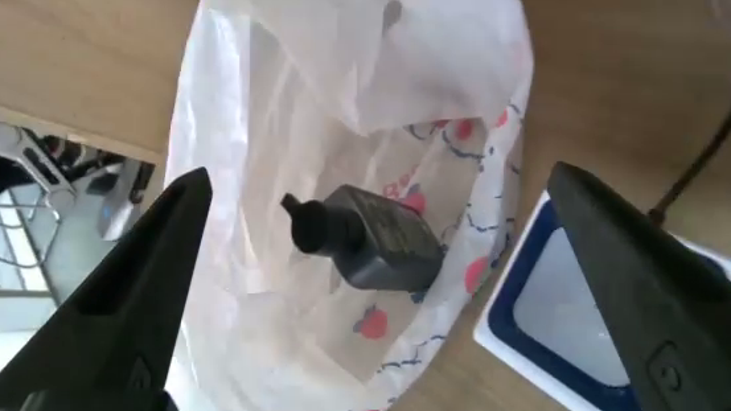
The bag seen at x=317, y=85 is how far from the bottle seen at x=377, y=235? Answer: It comes to 12.0 cm.
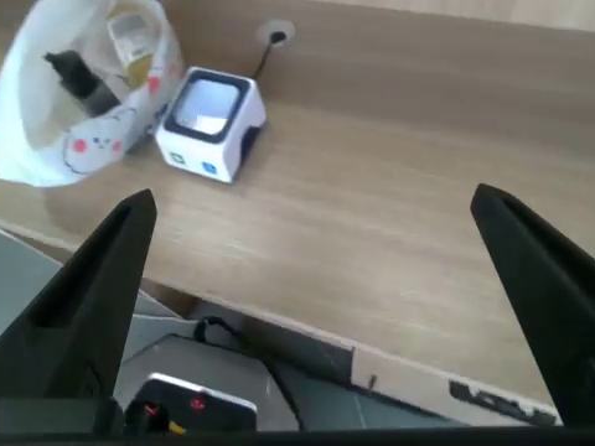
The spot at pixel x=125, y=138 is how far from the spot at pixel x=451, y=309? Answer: It comes to 40.5 cm.
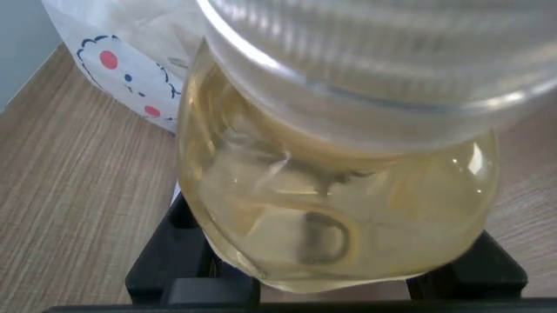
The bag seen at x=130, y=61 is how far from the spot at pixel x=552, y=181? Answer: It comes to 43.6 cm.
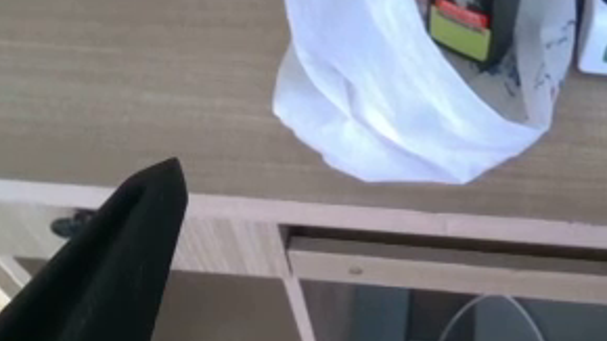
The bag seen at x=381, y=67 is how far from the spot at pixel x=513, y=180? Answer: It comes to 13.2 cm.
